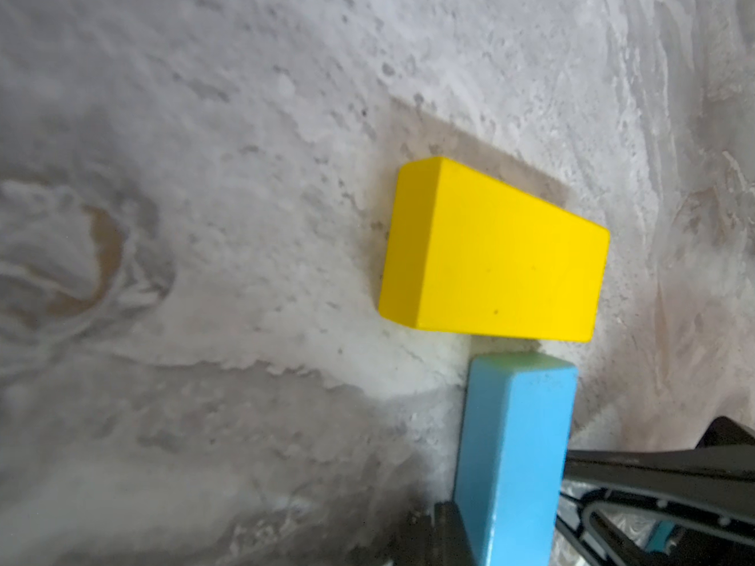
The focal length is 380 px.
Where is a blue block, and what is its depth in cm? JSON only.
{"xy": [520, 393], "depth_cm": 8.8}
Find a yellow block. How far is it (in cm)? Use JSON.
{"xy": [494, 262], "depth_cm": 8.0}
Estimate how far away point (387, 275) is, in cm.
8.0
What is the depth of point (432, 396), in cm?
9.4
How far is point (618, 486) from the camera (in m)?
0.12
